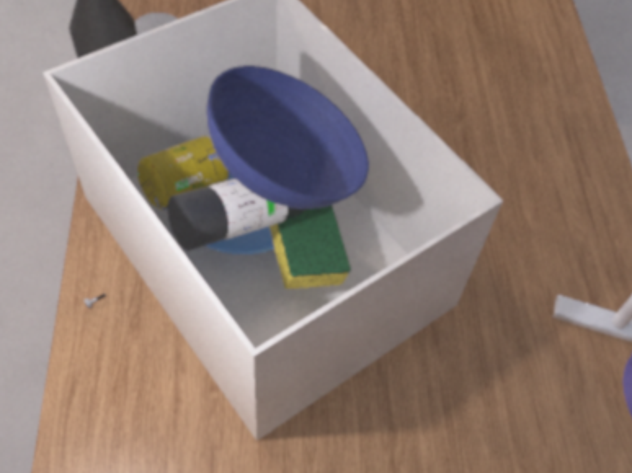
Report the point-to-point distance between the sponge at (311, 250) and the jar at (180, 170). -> 7.2 inches
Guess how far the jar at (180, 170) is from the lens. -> 34.8 inches
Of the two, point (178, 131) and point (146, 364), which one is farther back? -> point (178, 131)
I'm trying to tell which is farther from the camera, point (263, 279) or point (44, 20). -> point (44, 20)
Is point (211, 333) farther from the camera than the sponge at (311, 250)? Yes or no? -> no
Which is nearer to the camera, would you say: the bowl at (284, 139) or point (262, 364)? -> point (262, 364)
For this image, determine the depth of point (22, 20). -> 84.4 inches
